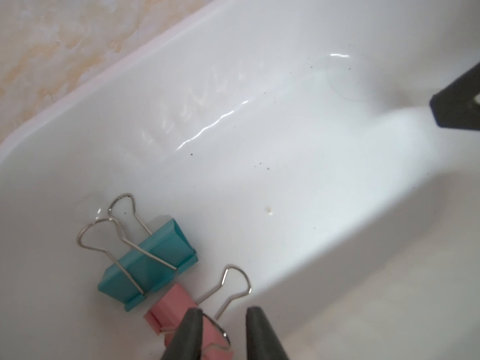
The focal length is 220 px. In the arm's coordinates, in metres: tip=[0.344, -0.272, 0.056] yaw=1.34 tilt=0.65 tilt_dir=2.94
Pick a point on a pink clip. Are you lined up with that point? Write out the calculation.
Pink clip: at (172, 308)
Where the gripper would land if it went straight down: (223, 296)
Gap right in the picture ≈ -0.029 m
Gap up in the picture ≈ -0.004 m
Picture right, in the arm's axes = (cos(yaw), sin(yaw)) = (cos(1.34), sin(1.34)) = (0.229, 0.973)
Picture up, in the arm's axes = (-sin(yaw), cos(yaw)) = (-0.973, 0.229)
Move = gap right × picture right + gap up × picture up = -0.029 × (0.229, 0.973) + (-0.004) × (-0.973, 0.229) = (-0.003, -0.029) m
New position = tip + move = (0.344, -0.272) + (-0.003, -0.029) = (0.341, -0.301) m
Length of the move = √((-0.003)² + (-0.029)²) = 0.029 m
Lined up (within 0.02 m)? 0.029 ≥ 0.02, so no
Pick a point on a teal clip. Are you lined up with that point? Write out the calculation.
Teal clip: at (151, 264)
Where the gripper would land if it went straight down: (223, 296)
Gap right in the picture ≈ -0.042 m
Gap up in the picture ≈ 0.019 m
Picture right, in the arm's axes = (cos(yaw), sin(yaw)) = (cos(1.34), sin(1.34)) = (0.229, 0.973)
Picture up, in the arm's axes = (-sin(yaw), cos(yaw)) = (-0.973, 0.229)
Move = gap right × picture right + gap up × picture up = -0.042 × (0.229, 0.973) + 0.019 × (-0.973, 0.229) = (-0.028, -0.037) m
New position = tip + move = (0.344, -0.272) + (-0.028, -0.037) = (0.316, -0.309) m
Length of the move = √((-0.028)² + (-0.037)²) = 0.046 m
Lined up (within 0.02 m)? 0.046 ≥ 0.02, so no
